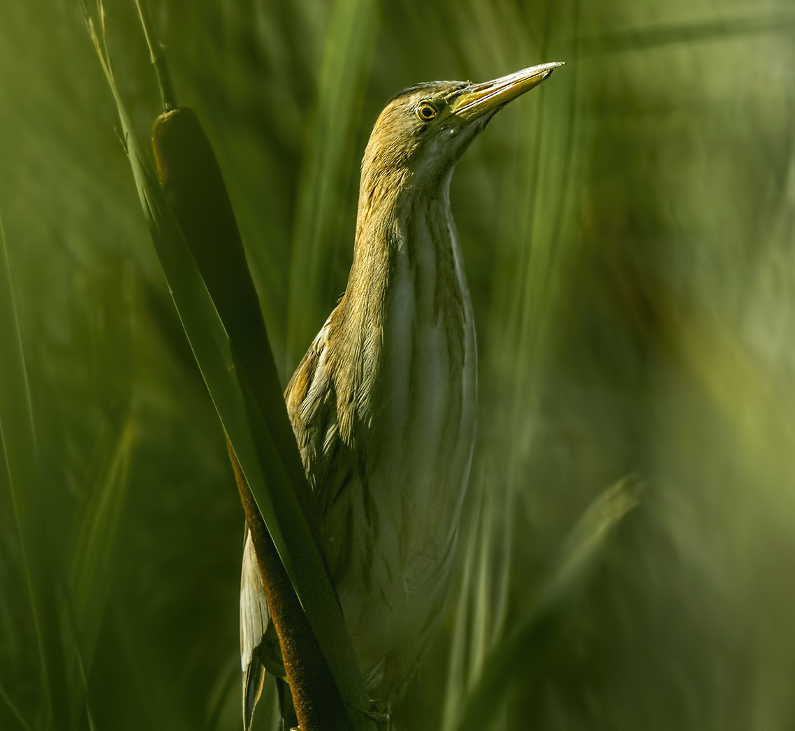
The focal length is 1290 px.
Prompt: Any idea how wide the little bittern is? Roughly is fine.
Response: 8 cm

Prompt: Can you tell how far the little bittern is from the camera? Roughly is fine.
Response: 56 cm

